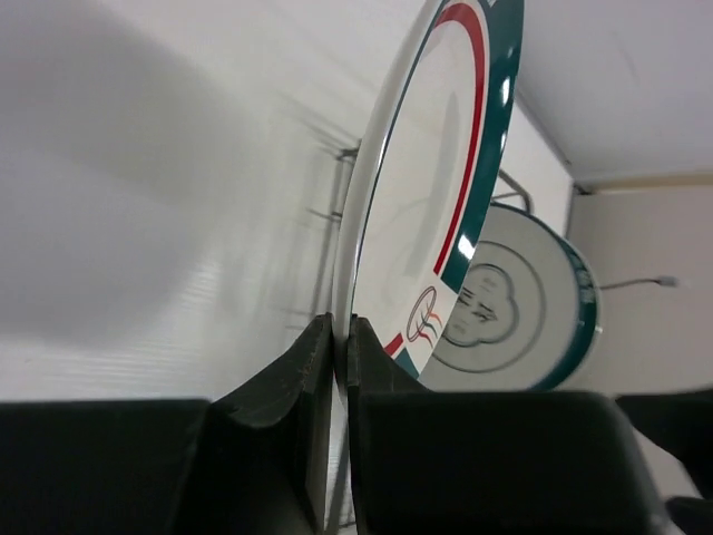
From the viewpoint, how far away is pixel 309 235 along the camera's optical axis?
1.337ft

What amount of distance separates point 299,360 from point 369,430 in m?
0.067

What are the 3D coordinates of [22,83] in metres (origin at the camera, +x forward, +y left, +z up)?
(0.245, 0.191, 0.105)

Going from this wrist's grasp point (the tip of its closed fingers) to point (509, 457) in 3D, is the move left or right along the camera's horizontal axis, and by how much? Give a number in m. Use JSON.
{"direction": "right", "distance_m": 0.017}

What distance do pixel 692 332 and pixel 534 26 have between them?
72.6cm

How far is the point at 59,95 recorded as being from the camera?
10.16 inches

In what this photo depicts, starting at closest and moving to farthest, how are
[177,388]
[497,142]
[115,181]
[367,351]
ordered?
[367,351]
[497,142]
[115,181]
[177,388]

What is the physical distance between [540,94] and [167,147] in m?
0.702

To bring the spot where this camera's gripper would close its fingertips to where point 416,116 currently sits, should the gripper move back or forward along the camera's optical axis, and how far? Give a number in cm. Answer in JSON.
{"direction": "forward", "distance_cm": 2.7}

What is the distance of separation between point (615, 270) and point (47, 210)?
113.1cm

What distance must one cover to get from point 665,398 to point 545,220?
55.4 cm

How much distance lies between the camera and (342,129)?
1.419 feet

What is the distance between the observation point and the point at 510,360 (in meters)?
0.405

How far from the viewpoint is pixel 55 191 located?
26.0 cm

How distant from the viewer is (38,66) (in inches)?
9.86

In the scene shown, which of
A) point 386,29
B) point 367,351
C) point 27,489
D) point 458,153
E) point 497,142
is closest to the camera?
point 27,489

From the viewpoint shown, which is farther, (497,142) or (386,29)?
(386,29)

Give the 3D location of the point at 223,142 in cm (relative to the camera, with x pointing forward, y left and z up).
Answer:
(33.8, 10.6, 9.8)

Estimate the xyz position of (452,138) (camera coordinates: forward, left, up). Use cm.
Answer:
(20.8, -4.4, 6.2)

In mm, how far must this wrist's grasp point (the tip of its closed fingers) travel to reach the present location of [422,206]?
86

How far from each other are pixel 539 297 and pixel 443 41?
293 millimetres

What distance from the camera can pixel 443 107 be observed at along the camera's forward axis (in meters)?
0.191

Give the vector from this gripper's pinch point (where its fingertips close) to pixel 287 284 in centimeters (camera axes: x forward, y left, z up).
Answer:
(24.4, 5.8, 0.4)

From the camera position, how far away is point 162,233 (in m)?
0.308

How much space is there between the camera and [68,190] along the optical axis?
0.868 feet

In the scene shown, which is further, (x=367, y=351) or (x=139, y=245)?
(x=139, y=245)
